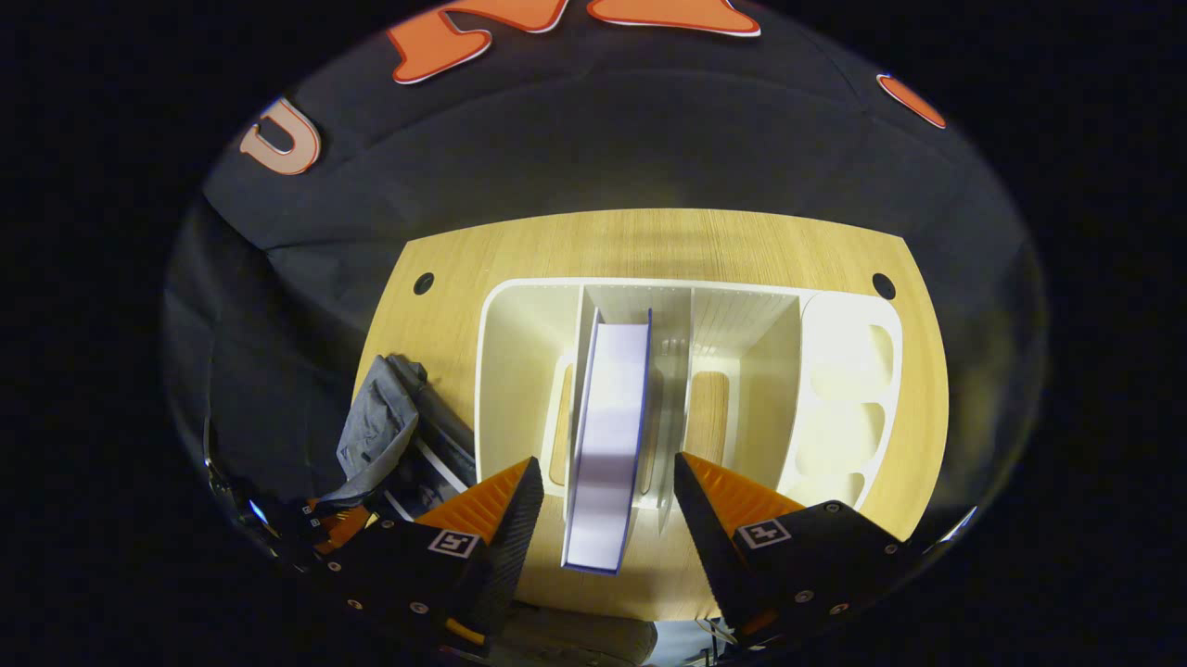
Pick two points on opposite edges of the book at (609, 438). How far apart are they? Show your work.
Physical size ≈ 3.2 cm
Edges: (575, 433), (644, 444)
Apparent size = √((644 - 575)² + (444 - 433)²) = 70 px
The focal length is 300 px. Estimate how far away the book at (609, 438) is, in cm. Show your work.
Depth = focal length · physical size / apparent size = 300 · 3.2 / 70 = 13.7 cm
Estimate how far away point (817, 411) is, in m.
0.164
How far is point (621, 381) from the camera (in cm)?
14.0
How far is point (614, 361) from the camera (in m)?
0.144
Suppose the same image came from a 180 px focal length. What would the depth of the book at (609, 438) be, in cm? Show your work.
Depth = focal length · physical size / apparent size = 180 · 3.2 / 70 = 8.2 cm
